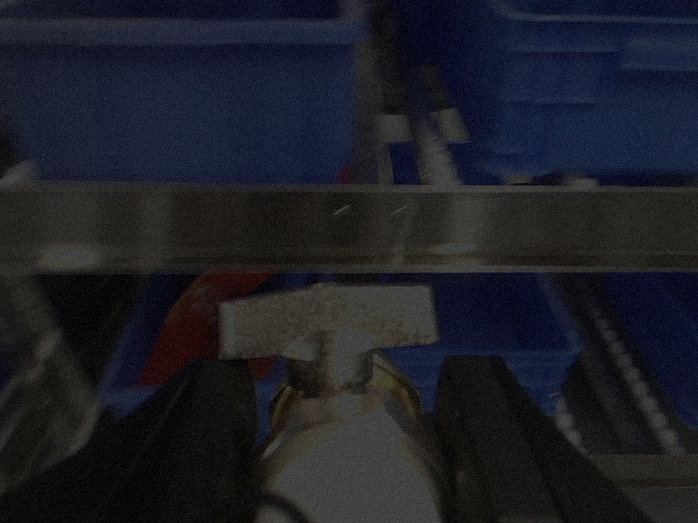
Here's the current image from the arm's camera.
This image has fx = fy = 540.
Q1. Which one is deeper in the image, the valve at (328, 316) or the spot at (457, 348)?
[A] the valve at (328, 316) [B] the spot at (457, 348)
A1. B

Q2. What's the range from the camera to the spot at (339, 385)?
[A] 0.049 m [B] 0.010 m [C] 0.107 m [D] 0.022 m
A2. C

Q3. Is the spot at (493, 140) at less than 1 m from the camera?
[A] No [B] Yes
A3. B

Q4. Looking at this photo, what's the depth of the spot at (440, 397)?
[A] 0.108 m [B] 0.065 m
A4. A

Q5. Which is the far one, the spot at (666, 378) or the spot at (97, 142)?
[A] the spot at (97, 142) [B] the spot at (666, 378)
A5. B

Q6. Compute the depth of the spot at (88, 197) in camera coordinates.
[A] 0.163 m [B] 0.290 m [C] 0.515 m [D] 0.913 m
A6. C

